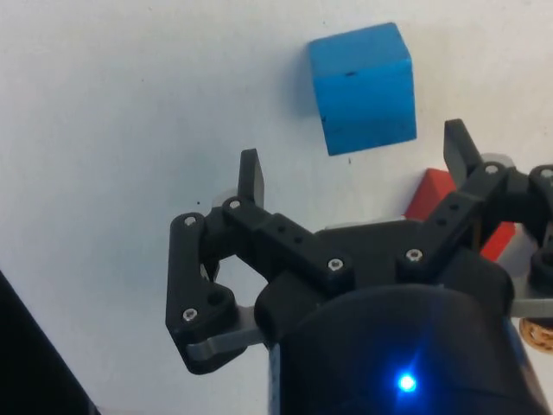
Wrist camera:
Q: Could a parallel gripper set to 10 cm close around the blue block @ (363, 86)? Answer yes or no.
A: Yes
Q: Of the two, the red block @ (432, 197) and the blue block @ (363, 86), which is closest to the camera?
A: blue block
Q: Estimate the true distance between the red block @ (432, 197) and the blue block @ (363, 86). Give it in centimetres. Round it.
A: 11
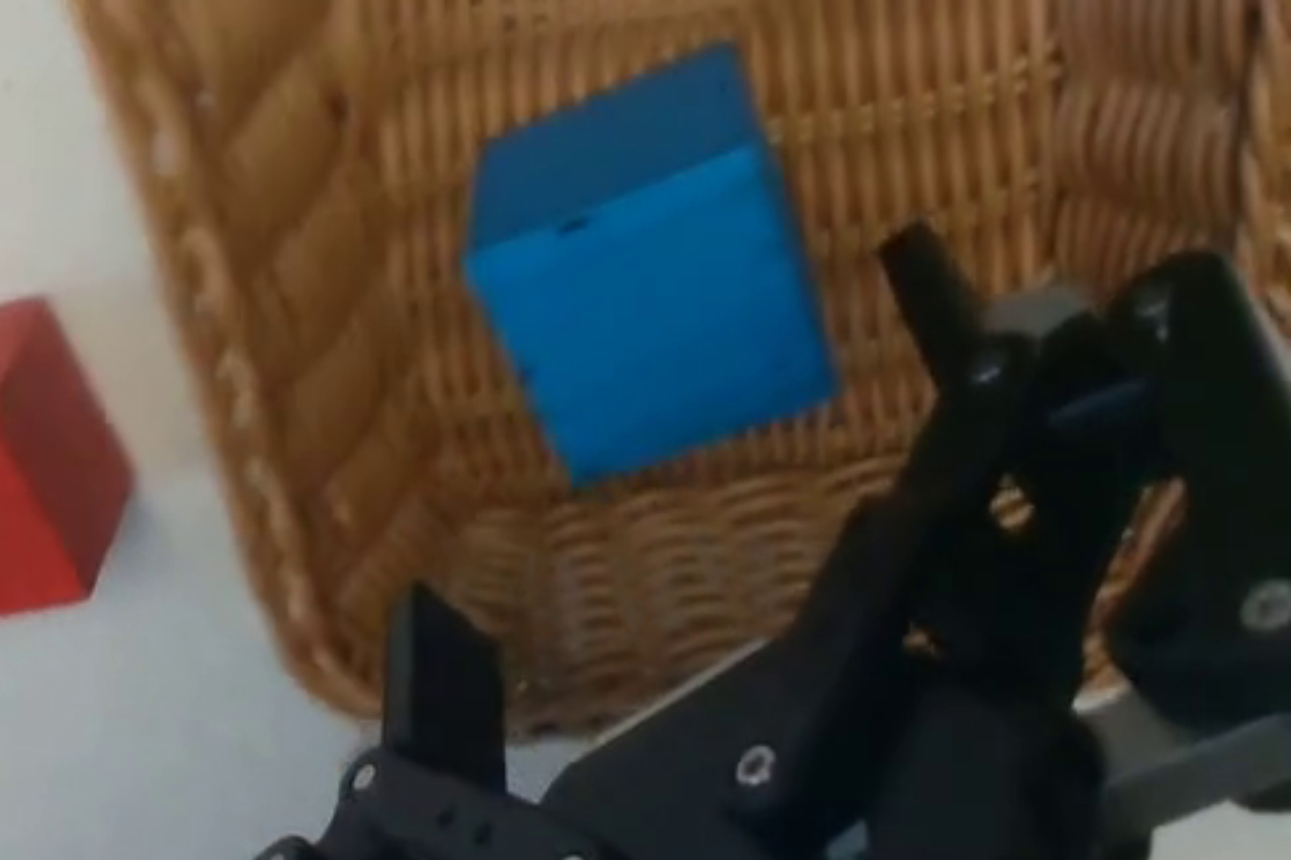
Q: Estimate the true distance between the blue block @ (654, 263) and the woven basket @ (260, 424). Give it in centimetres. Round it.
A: 8
